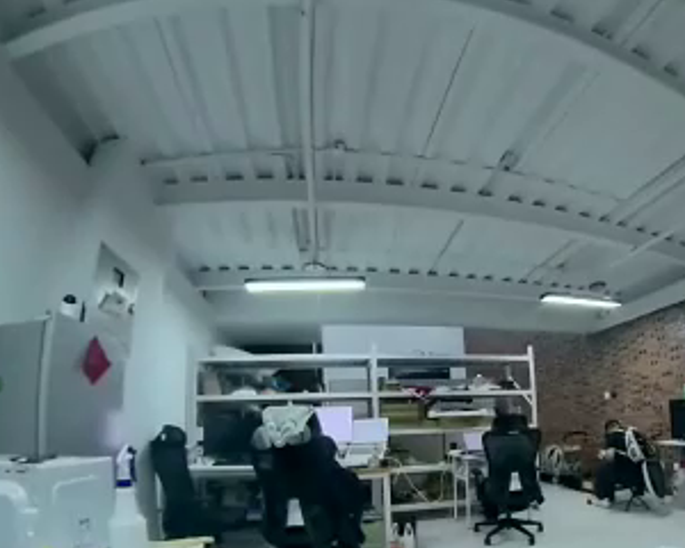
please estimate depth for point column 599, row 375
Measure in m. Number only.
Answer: 4.189
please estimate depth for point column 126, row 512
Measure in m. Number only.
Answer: 0.529
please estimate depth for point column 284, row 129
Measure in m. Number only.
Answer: 2.305
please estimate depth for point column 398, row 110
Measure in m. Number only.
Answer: 2.139
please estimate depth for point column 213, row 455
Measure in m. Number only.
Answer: 2.864
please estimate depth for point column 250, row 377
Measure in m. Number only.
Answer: 4.134
